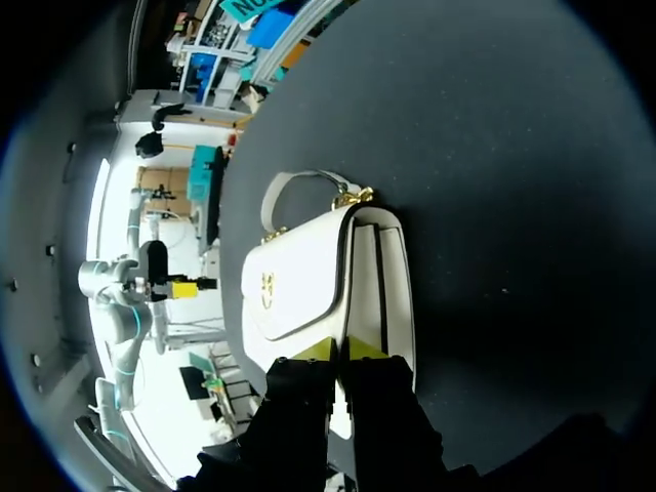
Prompt: How much is the distance from point (374, 358) to point (369, 179)? I need it in inches.
Response: 5.1 in

Prompt: How far away does point (442, 298) sit from the point where this was shot? I need it in inches.
Response: 4.6 in

Prompt: Who's closer to the camera, point (256, 400) or point (490, 298)?
Response: point (490, 298)

Prompt: Point (274, 230) vs point (369, 179), which is nearer the lens?
Response: point (369, 179)

Prompt: So how far away from us is point (374, 358) in this picture? I need it in inches.
Response: 3.4 in

Prompt: Please report the distance between the lens and point (500, 242). I need it in inches.
Response: 3.6 in

